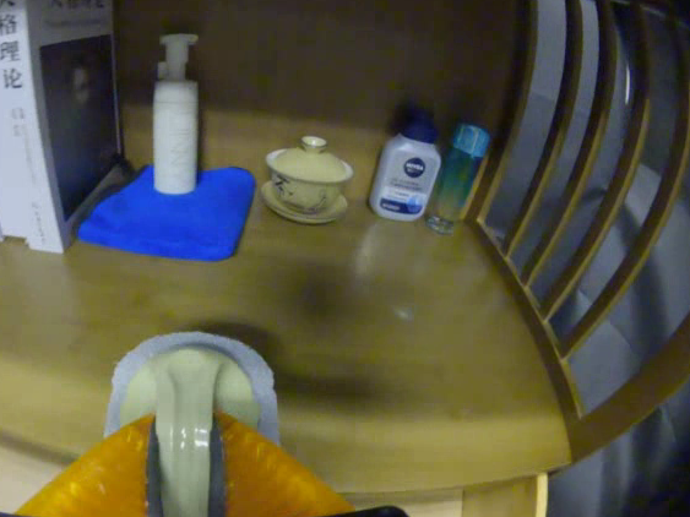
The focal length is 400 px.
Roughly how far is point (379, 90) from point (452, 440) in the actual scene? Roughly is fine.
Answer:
36 cm.
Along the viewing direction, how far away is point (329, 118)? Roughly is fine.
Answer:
39 cm.
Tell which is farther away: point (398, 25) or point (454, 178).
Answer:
Point (454, 178).
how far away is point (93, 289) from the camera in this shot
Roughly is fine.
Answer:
24 cm.
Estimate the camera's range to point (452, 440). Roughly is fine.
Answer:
22 cm.
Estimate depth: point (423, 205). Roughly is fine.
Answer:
43 cm.
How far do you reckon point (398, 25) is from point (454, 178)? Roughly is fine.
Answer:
19 cm.
